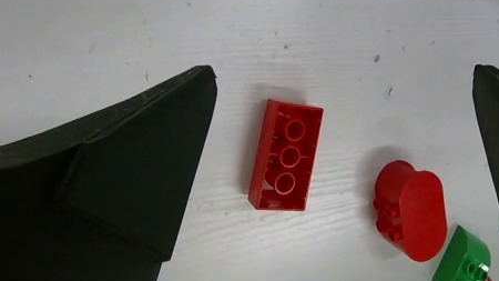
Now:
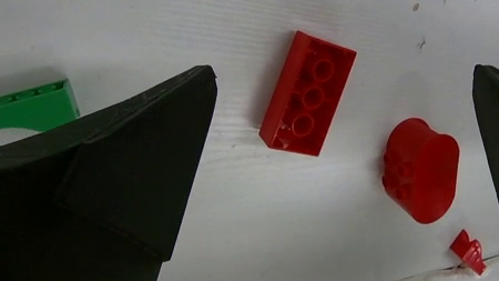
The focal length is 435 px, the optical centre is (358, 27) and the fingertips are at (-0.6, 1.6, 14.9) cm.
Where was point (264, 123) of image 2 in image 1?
[251, 188]
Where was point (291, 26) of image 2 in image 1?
[262, 95]
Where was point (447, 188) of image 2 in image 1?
[437, 223]
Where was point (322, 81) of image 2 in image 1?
[296, 140]
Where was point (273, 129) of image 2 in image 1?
[258, 191]
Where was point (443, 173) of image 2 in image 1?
[429, 209]
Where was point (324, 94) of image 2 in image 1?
[300, 152]
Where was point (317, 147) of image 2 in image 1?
[302, 201]
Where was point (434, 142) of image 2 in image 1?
[415, 180]
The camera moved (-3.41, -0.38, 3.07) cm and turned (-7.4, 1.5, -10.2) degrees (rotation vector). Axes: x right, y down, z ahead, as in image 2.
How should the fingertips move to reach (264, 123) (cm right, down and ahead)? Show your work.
In image 1: (251, 188)
Lens distortion: small
Without the rotation = (251, 188) rotated by (7.4, -1.5, 10.2) degrees = (222, 106)
Disparity in x = 222 - 264 = -42 px
Pixels from centre = 222 - 358 = -136 px
Depth = (focal length * move right - pixels from centre * move ahead) / disparity = (435 * (-3.41) - (-136) * 3.07) / (-42) = (-1483.35 - (-417.52)) / (-42) = -1065.83 / (-42) = 25.4 cm
Right of the camera = (x - centre x) * depth / focal length = (264 - 358) * 25.4 / 435 = -5.5 cm
Down from the camera = (y - centre y) * depth / focal length = (123 - 27) * 25.4 / 435 = 5.6 cm
From the fingertips = (right, down, depth) - fingertips = (-5.5, 5.6, 25.4) - (-0.6, 1.6, 14.9) = (-4.9, 4.0, 10.5) cm
Between the fingers? no
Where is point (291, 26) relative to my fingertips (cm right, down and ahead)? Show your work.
In image 1: (262, 95)
Lens distortion: small
Without the rotation = (262, 95) rotated by (7.4, -1.5, 10.2) degrees = (245, 20)
Disparity in x = 245 - 291 = -46 px
Pixels from centre = 245 - 358 = -113 px
Depth = (focal length * move right - pixels from centre * move ahead) / disparity = (435 * (-3.41) - (-113) * 3.07) / (-46) = (-1483.35 - (-346.91)) / (-46) = -1136.44 / (-46) = 24.7 cm
Right of the camera = (x - centre x) * depth / focal length = (291 - 358) * 24.7 / 435 = -3.8 cm
Down from the camera = (y - centre y) * depth / focal length = (26 - 27) * 24.7 / 435 = -0.1 cm
From the fingertips = (right, down, depth) - fingertips = (-3.8, -0.1, 24.7) - (-0.6, 1.6, 14.9) = (-3.2, -1.7, 9.8) cm
Between the fingers? no
